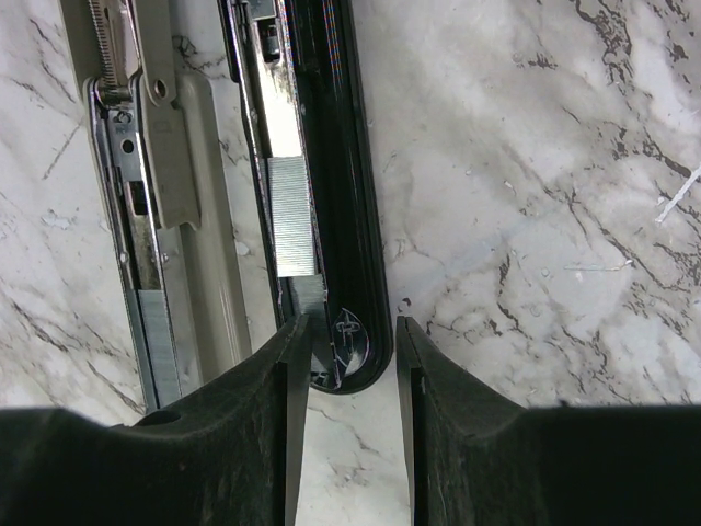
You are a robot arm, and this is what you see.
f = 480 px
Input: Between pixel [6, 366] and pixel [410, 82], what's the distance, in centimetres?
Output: Around 21.8 cm.
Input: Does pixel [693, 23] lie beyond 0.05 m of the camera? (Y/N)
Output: Y
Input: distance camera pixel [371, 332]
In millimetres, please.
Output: It's roughly 160 mm from the lens.
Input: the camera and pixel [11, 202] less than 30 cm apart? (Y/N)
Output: Y
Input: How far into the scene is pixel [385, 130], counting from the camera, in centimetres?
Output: Depth: 15.2 cm.
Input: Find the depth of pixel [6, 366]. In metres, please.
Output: 0.223 m.
